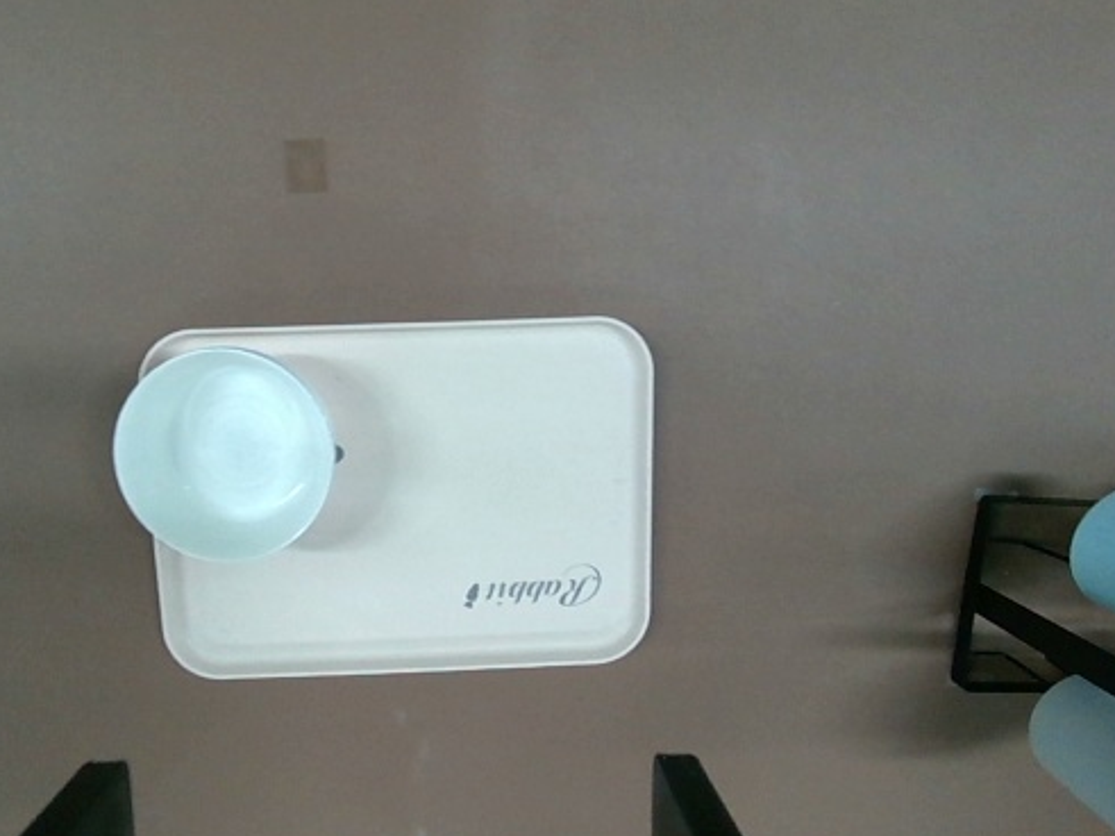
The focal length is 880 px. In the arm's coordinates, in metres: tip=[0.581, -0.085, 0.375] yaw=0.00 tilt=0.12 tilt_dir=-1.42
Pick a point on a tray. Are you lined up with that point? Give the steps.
Tray: pixel (491, 480)
Going straight down, the gripper lands at: (424, 417)
Error right in the image ~ 0.041 m
Error up in the image ~ -0.040 m
Image right, in the arm's axes = (cos(yaw), sin(yaw)) = (cos(0.00), sin(0.00)) = (1.000, 0.000)
Image up, in the arm's axes = (-sin(yaw), cos(yaw)) = (0.000, 1.000)
Move = error right * image right + error up * image up = 0.041 * (1.000, 0.000) + (-0.040) * (0.000, 1.000) = (0.041, -0.040) m
Target = tip + move = (0.581, -0.085) + (0.041, -0.040) = (0.622, -0.125) m
Distance to move = sqrt(0.041**2 + (-0.040)**2) = 0.057 m
Lined up (within 0.02 m)? 0.057 >= 0.02, so no
